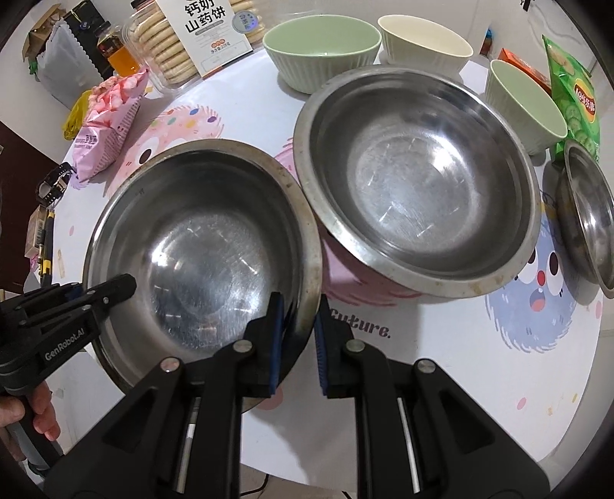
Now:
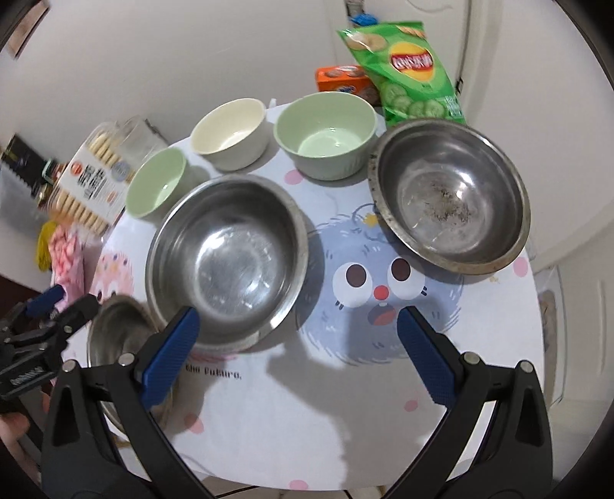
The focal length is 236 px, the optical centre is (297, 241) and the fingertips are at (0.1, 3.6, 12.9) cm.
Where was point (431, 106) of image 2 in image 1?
[590, 143]
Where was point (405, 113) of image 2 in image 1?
[574, 134]
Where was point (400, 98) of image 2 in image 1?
[575, 121]
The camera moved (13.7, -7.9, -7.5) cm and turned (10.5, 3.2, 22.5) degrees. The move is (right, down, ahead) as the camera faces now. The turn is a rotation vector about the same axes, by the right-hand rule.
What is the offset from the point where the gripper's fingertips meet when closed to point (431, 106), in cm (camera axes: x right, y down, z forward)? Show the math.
In image 1: (590, 143)
Lens distortion: too large to triangulate
Depth by eye ≈ 20.8 cm
Right of the camera ≈ 15.6 cm
Down from the camera ≈ -15.7 cm
From the fingertips = (right, down, depth) − fingertips = (15.6, -15.7, 20.8) − (0.1, 3.6, 12.9) = (15.5, -19.3, 7.9) cm
Between the fingers? no
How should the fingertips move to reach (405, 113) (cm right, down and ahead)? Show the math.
In image 1: (574, 134)
Lens distortion: too large to triangulate
Depth by eye ≈ 22.4 cm
Right of the camera ≈ 12.6 cm
Down from the camera ≈ -14.8 cm
From the fingertips = (right, down, depth) − fingertips = (12.6, -14.8, 22.4) − (0.1, 3.6, 12.9) = (12.5, -18.4, 9.5) cm
Between the fingers? no
